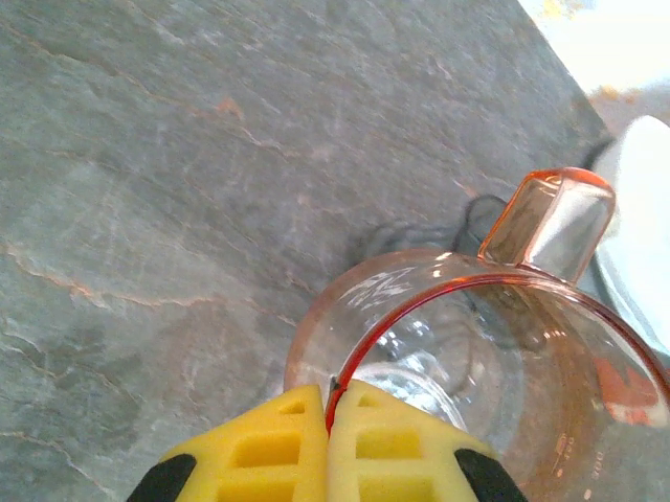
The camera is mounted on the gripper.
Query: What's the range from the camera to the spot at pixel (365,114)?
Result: 34.7cm.
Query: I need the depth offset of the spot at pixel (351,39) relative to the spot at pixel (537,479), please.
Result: 22.5cm.
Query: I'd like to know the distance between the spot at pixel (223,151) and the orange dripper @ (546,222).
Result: 21.8cm.
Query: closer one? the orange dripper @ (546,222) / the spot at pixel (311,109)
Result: The orange dripper @ (546,222).
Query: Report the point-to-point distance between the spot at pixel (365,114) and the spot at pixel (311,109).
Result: 5.4cm.
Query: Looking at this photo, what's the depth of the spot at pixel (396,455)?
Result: 7.2cm.
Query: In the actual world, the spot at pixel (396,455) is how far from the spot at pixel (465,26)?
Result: 49.5cm.
